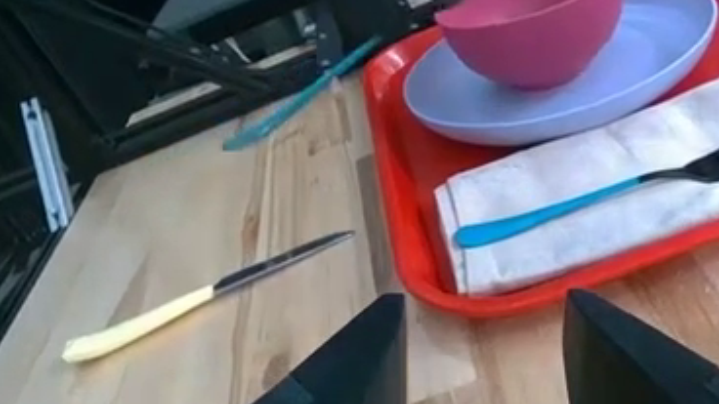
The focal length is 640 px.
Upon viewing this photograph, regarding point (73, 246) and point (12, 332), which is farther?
point (73, 246)

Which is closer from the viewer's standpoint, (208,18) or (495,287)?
(495,287)

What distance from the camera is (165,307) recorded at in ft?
1.515

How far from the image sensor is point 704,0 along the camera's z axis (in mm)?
451

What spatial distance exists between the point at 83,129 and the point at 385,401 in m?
0.761

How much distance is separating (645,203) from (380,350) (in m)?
0.303

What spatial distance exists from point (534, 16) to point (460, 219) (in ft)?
0.483

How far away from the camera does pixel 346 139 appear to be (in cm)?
58.9

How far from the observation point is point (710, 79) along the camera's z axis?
0.430m

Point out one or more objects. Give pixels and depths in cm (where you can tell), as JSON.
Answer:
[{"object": "blue-handled fork", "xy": [643, 182], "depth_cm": 35.4}, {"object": "lavender plate", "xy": [657, 61]}, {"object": "pink bowl", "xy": [530, 16]}]

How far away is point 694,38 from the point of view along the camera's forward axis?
438mm

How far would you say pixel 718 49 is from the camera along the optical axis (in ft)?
1.494

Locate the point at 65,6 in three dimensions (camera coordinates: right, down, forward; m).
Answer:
(-0.305, -0.205, 0.696)

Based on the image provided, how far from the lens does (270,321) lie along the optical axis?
0.415 meters

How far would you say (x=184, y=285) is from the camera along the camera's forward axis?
49.5 centimetres

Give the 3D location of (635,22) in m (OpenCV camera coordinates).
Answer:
(0.232, -0.151, 0.511)

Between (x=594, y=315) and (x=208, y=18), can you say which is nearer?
(x=594, y=315)

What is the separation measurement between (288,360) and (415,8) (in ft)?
1.680
